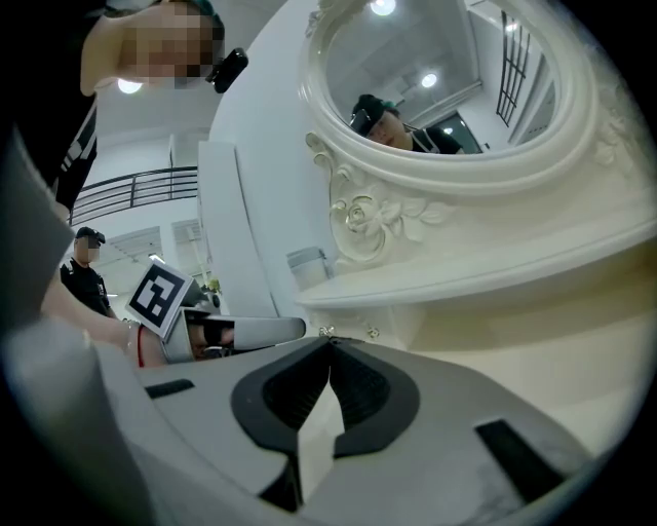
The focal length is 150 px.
Compute the depth of pixel [241, 245] in camera coordinates. Measure in cm. Digits only. 79.6
Distance between pixel [285, 160] and pixel [420, 220] please
Measure in cm. Digits only. 48.5
How far is pixel [285, 160] from me, looking through this camera? Measure in cm. Digits only. 47.5
In three-dimensional space, how far apart are pixel [241, 245] and pixel [431, 190]? Measure in cm. Digits only. 88.1
what depth is pixel [252, 225] at
Measure in cm. Digits only. 82.7
